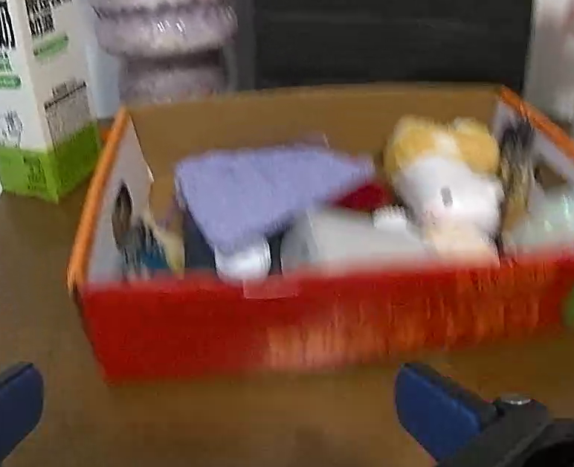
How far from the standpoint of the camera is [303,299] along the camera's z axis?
0.256m

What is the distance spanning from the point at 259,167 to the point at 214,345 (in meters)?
0.147

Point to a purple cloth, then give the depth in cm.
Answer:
(265, 187), 34.0 cm

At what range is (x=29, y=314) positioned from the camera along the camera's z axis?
32.5cm

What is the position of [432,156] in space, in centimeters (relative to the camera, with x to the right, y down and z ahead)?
(10.5, -5.5, 38.8)

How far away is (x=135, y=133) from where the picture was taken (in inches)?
16.97

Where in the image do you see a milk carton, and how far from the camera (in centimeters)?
(27, 60), 36.6 centimeters

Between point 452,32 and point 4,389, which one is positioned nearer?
point 4,389

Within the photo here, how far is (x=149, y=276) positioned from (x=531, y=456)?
0.256 m

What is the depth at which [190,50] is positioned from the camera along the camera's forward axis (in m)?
0.458

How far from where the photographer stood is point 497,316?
286 mm

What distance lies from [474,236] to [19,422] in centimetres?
29.3

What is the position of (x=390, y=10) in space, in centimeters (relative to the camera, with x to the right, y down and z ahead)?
(9.4, -19.3, 45.4)

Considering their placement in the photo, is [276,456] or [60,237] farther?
[60,237]

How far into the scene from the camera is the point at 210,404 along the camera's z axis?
275 mm

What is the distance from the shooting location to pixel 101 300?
9.49 inches

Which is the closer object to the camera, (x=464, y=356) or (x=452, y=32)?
(x=464, y=356)

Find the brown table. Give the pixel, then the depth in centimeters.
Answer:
(49, 343), 30.6 centimeters

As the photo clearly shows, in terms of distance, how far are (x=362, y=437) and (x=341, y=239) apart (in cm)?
10.1

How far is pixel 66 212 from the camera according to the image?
0.423m
